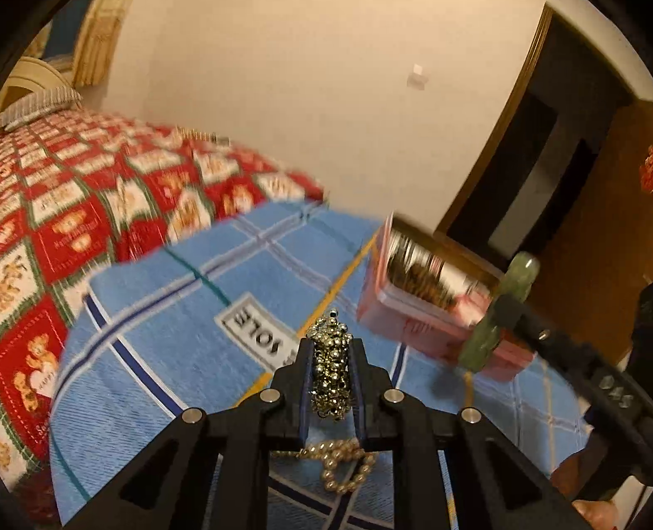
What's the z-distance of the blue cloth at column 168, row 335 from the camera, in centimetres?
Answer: Somewhere near 12.3 cm.
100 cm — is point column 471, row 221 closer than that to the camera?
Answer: No
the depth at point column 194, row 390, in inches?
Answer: Its depth is about 4.4 in.
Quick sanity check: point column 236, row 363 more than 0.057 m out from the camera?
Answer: Yes
